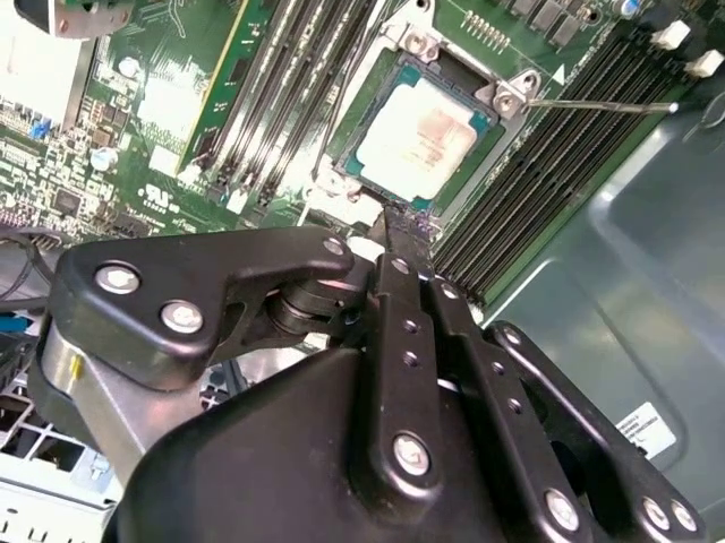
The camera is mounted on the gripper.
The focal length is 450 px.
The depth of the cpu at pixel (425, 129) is 7.7 inches.
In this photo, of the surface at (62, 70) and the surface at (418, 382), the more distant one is the surface at (62, 70).
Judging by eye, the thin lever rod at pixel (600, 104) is 7.5 inches from the camera.
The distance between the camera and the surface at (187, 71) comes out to 7.5 inches.
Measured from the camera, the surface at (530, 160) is 8.1 inches away.
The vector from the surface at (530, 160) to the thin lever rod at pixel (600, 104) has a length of 1.4 inches.
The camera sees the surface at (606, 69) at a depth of 7.4 inches.
